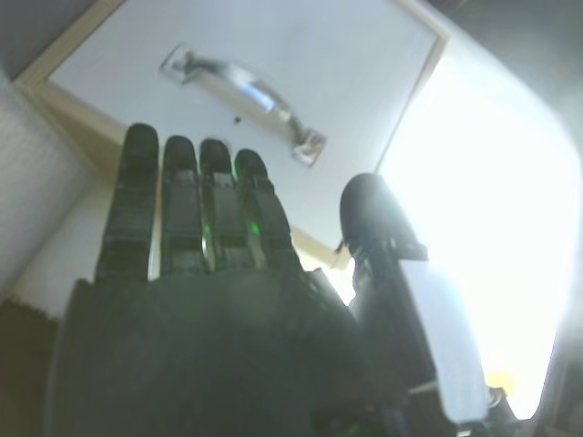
| the spot at pixel <107, 177> distance from viewpoint (centimeters) | 31.5 |
| the spot at pixel <281, 110>/the spot at pixel <351, 97> farther from lens | spot at pixel <351, 97> |
| the spot at pixel <400, 25> vs the spot at pixel <19, 122> nearer | spot at pixel <19, 122> |
| the spot at pixel <327, 131> z-depth (centimeters) | 24.5 |
| distance the spot at pixel <400, 25> to the spot at pixel <327, 131> (centimeters) | 16.3 |
